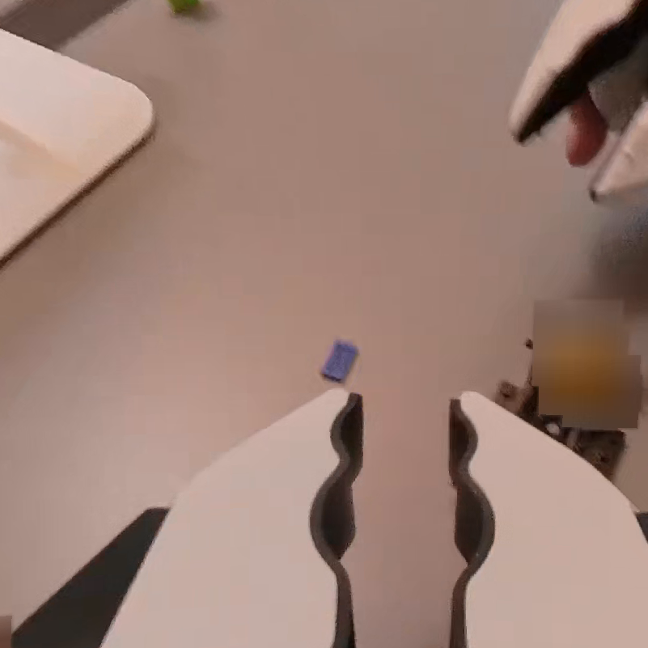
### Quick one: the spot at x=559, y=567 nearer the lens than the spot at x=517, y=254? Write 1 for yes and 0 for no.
1

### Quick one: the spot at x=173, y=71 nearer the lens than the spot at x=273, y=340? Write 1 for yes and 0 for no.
0

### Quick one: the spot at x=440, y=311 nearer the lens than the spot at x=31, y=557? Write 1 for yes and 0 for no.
0

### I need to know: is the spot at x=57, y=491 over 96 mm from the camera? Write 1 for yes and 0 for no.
1

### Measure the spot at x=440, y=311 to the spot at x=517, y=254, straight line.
Approximately 46 mm

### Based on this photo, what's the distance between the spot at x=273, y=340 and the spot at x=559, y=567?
Approximately 185 mm

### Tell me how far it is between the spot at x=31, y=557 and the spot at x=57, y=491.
Approximately 23 mm

